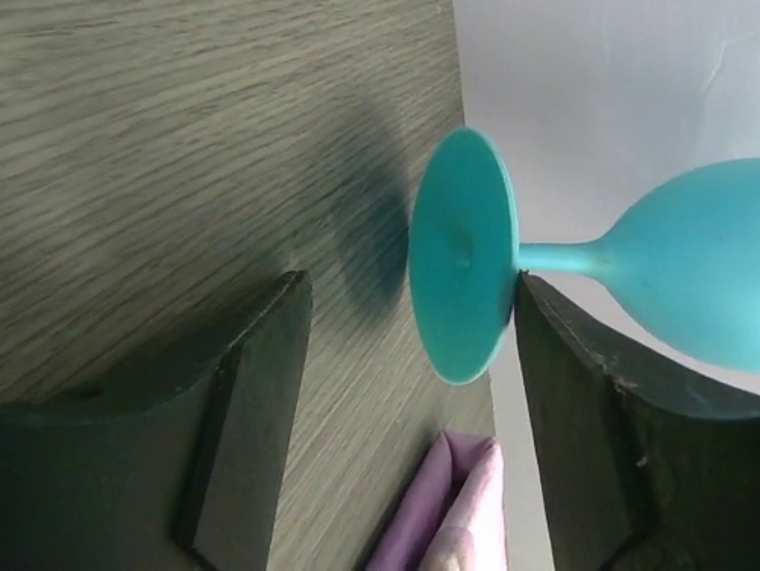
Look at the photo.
Operator: How far apart are the fingertips and the pink cloth at x=448, y=524, in millimeters? Roughly is fine.
Robot: 107
